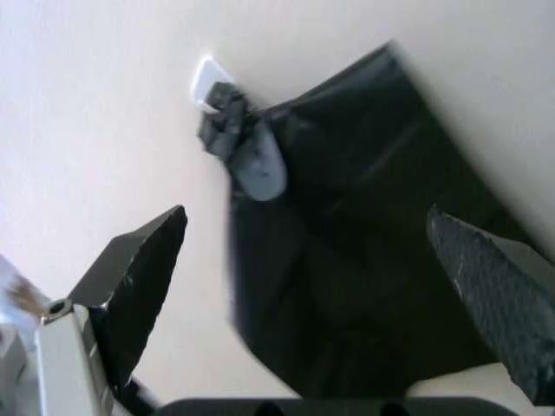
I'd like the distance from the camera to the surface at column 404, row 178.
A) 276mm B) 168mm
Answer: A
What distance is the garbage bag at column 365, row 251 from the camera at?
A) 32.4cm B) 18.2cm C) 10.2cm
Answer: A
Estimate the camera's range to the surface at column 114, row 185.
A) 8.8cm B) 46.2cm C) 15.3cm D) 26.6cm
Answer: B
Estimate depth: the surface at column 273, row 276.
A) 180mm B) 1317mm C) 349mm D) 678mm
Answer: C
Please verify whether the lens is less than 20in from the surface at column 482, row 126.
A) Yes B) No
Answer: A
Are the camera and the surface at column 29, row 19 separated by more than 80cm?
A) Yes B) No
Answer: B
